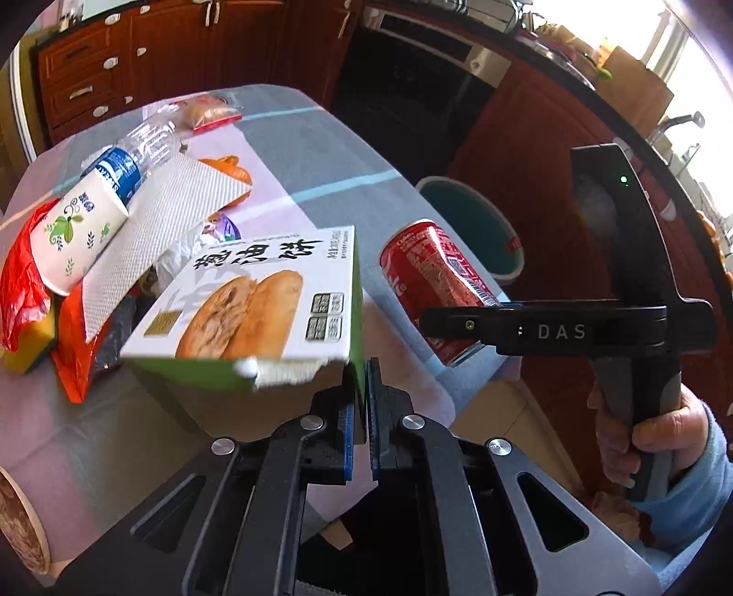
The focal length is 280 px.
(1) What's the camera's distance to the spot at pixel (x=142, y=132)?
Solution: It's 7.4 inches away.
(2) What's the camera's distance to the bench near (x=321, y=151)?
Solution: It's 12.9 inches away.
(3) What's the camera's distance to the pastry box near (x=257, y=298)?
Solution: It's 3.9 inches away.
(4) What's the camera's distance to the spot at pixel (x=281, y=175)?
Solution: It's 11.2 inches away.
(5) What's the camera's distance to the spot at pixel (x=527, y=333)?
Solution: It's 3.9 inches away.
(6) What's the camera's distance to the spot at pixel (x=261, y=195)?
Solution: It's 10.3 inches away.
